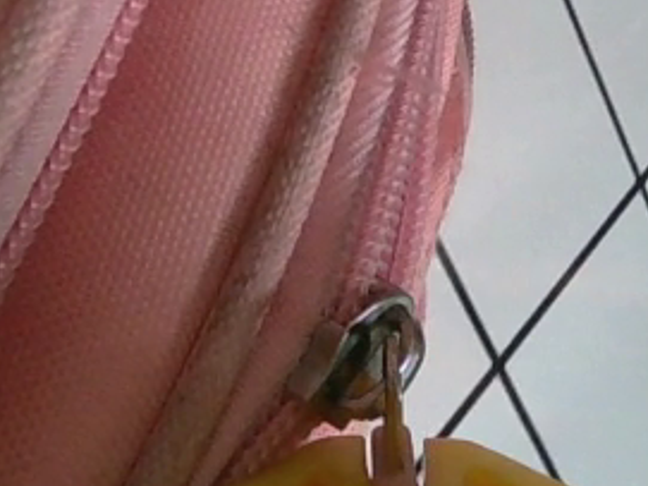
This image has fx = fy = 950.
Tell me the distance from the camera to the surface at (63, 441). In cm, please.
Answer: 8.9 cm
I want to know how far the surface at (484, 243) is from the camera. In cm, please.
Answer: 28.7 cm
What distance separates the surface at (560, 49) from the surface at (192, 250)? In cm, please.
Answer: 24.6 cm
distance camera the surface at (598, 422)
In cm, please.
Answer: 32.6 cm
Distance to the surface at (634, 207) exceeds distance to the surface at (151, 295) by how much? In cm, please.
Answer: 24.7 cm
